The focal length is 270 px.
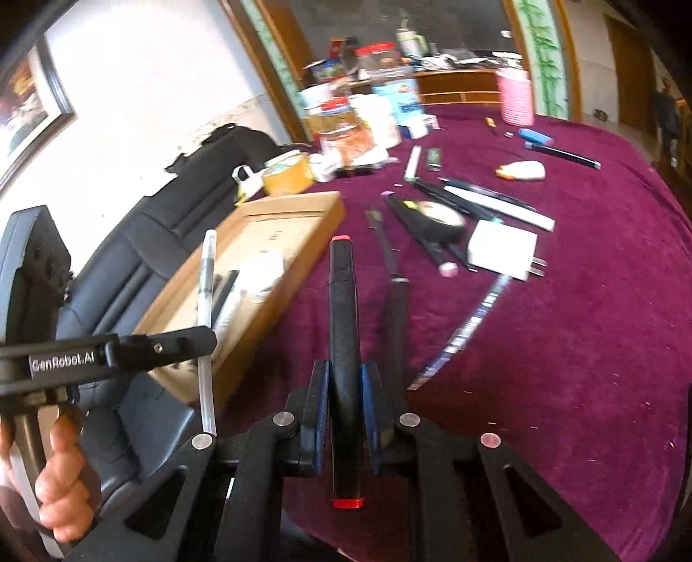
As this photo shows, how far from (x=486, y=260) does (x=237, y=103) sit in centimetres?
192.8

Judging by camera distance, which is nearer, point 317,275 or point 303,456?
point 303,456

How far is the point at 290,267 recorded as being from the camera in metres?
0.27

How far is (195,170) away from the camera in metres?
1.11

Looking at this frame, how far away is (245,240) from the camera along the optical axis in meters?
0.41

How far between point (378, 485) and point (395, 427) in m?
0.11

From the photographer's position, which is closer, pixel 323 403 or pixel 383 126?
pixel 323 403

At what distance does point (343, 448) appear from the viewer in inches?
3.96

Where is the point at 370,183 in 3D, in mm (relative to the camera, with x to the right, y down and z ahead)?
(47, -185, 401)

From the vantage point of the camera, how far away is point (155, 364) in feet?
0.39

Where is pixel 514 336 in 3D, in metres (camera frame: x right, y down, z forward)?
(0.136, 0.031, 0.177)

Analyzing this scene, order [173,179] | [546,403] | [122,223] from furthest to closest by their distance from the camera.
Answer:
1. [173,179]
2. [122,223]
3. [546,403]

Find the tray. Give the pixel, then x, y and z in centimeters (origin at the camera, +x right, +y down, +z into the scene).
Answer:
(299, 260), at (-4.5, -4.0, 27.8)

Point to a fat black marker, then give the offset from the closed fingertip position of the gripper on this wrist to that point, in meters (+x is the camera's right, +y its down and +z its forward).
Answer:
(343,320), offset (0.000, -0.025, 0.001)

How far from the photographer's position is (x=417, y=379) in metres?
0.19

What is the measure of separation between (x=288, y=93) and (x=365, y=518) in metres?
2.03

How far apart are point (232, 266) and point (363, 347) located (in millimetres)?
250

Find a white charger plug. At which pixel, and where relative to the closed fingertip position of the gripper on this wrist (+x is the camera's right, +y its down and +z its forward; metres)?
[502,249], offset (0.141, -0.080, 0.073)

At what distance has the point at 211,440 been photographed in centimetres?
6.2

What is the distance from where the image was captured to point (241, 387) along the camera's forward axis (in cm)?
22.7
